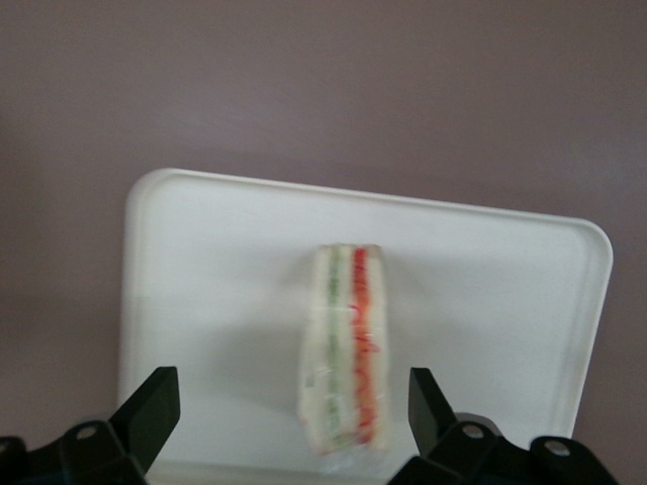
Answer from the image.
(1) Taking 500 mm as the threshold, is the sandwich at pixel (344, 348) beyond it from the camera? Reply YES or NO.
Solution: NO
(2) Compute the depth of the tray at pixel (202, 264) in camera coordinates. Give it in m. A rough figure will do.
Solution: About 0.31 m
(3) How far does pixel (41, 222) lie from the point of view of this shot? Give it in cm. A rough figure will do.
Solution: About 30 cm
